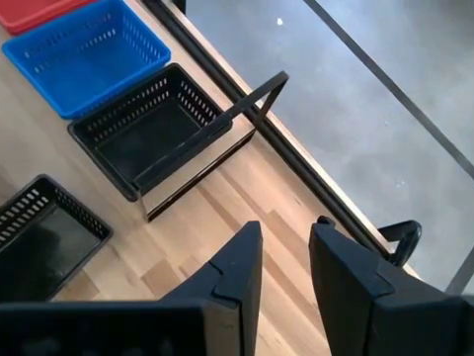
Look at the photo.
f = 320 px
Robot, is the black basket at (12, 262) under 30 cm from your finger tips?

no

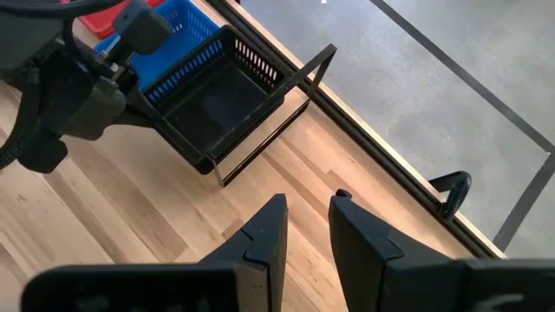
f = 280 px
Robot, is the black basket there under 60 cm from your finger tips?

yes

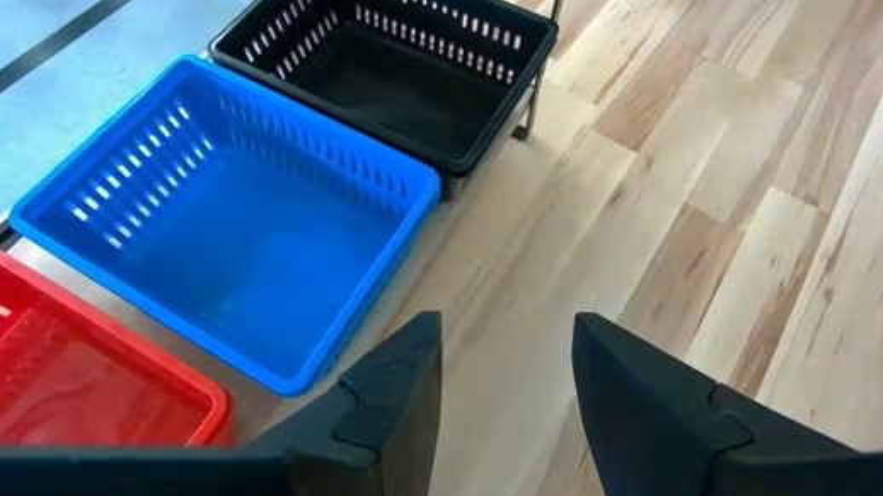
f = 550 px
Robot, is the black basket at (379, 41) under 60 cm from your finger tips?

yes

